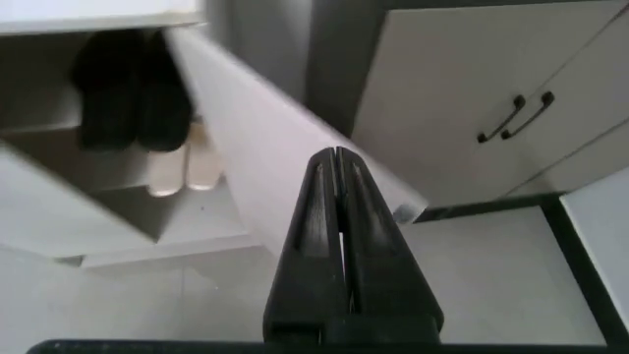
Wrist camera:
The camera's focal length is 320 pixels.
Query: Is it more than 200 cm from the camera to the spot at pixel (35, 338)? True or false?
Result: false
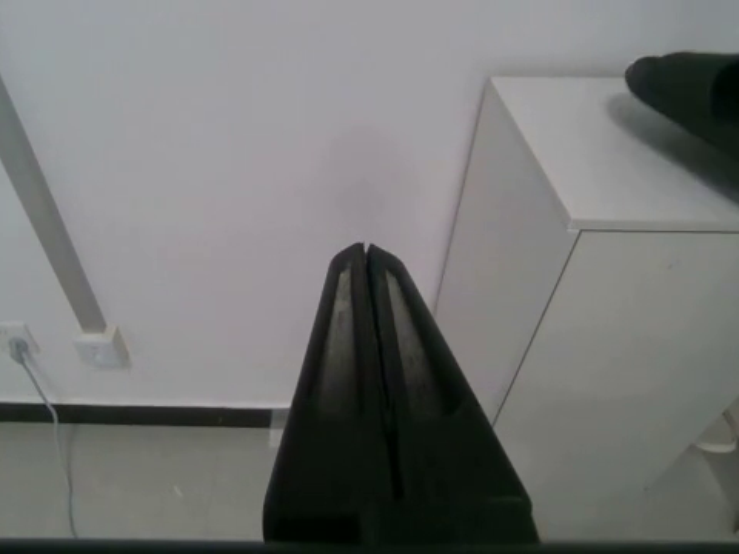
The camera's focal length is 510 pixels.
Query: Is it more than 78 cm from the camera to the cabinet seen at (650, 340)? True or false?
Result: false
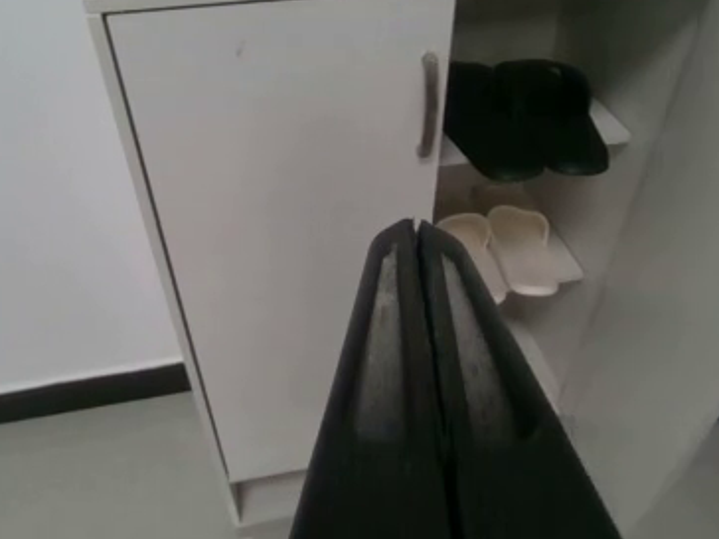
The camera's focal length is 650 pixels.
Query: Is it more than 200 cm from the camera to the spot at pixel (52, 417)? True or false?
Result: false
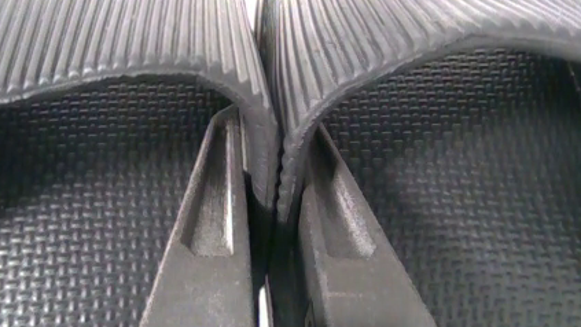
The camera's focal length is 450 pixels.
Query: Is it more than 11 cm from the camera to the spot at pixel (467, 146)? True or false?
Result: true
